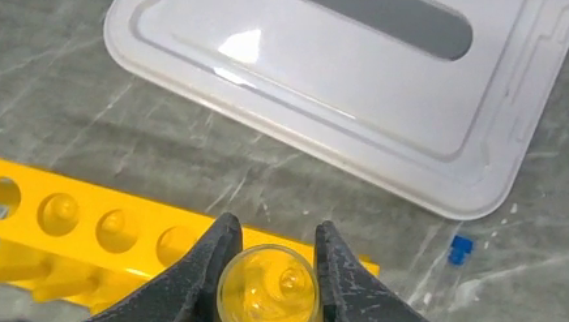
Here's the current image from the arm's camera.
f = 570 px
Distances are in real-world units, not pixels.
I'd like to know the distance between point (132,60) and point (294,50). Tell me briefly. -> The Euclidean distance from point (132,60) to point (294,50) measures 0.108 m.
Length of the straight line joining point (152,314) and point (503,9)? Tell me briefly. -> Point (152,314) and point (503,9) sit about 0.353 m from each other.
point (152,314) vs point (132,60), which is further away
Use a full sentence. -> Of point (152,314) and point (132,60), the one with the larger depth is point (132,60).
